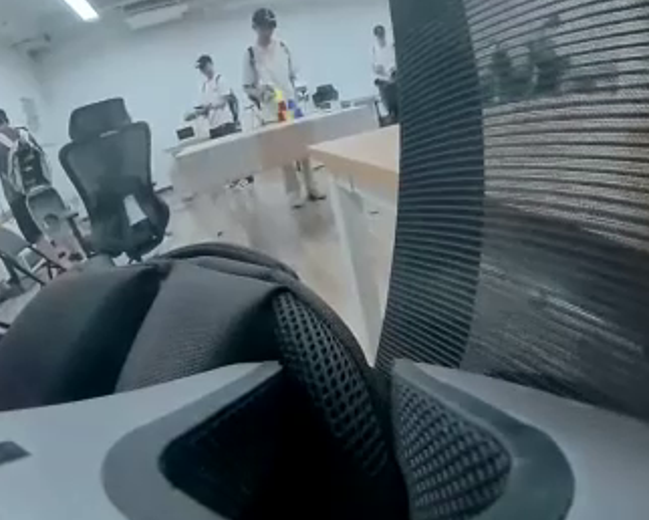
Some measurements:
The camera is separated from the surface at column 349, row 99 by 17 feet.
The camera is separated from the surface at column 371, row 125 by 6 feet.
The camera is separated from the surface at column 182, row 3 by 11 feet.
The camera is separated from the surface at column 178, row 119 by 14 feet.
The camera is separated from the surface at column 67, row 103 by 12 feet.
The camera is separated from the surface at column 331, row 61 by 16 feet.
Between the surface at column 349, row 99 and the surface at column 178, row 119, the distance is 10 feet.
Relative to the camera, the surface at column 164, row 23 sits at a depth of 12 feet.
